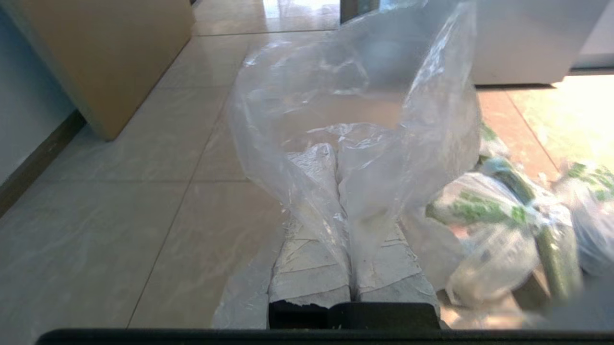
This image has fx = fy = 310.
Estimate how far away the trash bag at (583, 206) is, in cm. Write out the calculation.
Physical span ≈ 25.9 cm
Endpoints: (583, 164), (583, 268)
Span in the image = 268 − 164 = 104 px
Depth = focal length × physical span / span in the image = 310 × 25.9 / 104 = 77.2 cm
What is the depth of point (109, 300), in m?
0.797
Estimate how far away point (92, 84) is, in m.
1.146
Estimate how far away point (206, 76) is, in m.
1.583
